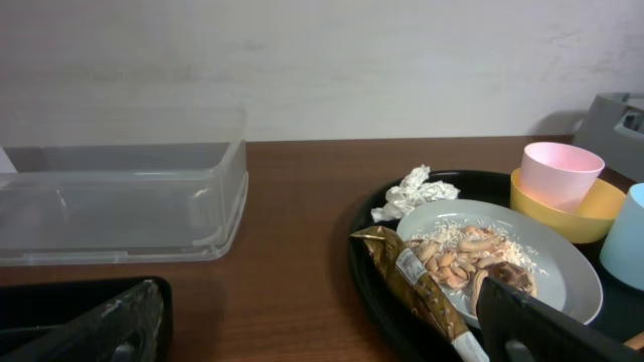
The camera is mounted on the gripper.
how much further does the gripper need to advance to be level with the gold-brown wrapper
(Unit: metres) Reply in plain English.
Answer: The forward distance from the fingertips along the gripper's axis to the gold-brown wrapper is 0.135 m.
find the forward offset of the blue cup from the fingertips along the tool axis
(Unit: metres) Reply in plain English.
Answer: The forward offset of the blue cup from the gripper's fingertips along the tool axis is 0.180 m.
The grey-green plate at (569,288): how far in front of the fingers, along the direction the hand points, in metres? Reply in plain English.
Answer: Ignoring sideways offset, the grey-green plate is ahead of the fingertips along the gripper's axis by 0.165 m.
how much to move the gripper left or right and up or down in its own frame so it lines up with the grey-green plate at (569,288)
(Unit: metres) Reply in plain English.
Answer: The sideways and vertical offset from the gripper's axis to the grey-green plate at (569,288) is 0.238 m to the right and 0.157 m down.
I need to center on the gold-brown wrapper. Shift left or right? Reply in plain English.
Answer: To reach the gold-brown wrapper, the hand has to go right.
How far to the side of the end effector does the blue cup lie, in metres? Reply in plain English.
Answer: To be in line with the blue cup, the fingertips should slide 0.288 m to the right.
